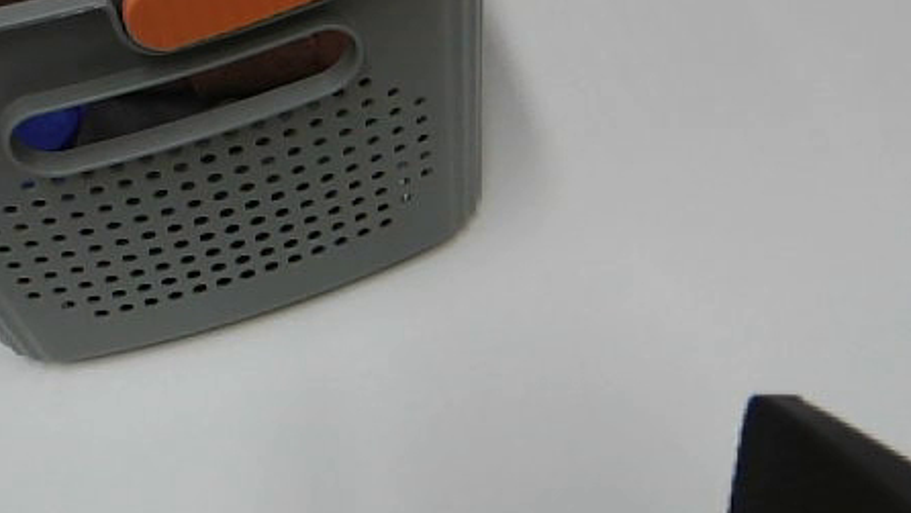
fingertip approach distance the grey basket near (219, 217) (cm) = 25.8
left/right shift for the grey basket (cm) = left: 4.1
